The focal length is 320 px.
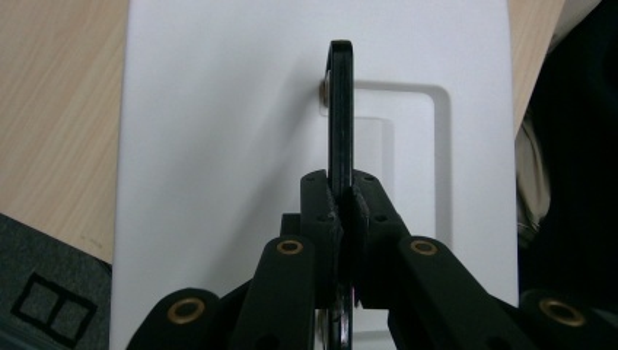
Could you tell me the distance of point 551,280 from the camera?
367mm

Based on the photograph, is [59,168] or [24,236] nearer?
[59,168]

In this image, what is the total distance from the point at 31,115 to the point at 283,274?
332 mm

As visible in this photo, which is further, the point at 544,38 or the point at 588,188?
the point at 588,188

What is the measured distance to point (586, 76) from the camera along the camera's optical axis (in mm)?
327

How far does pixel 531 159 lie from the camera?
1.193ft

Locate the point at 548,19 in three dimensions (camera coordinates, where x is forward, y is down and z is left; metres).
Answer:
(0.302, -0.150, -0.231)

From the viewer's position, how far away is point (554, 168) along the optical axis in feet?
1.146

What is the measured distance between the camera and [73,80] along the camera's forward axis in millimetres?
284

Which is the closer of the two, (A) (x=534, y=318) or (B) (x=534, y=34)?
(A) (x=534, y=318)

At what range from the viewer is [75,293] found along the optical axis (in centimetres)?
91.5

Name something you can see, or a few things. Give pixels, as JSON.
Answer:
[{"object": "thin black handle", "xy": [340, 110]}]

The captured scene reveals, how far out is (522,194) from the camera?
36.1 centimetres

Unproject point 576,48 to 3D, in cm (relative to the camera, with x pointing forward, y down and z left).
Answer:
(34.9, -14.0, -29.7)

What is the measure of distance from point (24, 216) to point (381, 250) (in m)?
0.324

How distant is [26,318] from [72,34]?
101.3 centimetres

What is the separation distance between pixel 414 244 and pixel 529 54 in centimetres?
31.9

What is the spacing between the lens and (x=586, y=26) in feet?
1.170
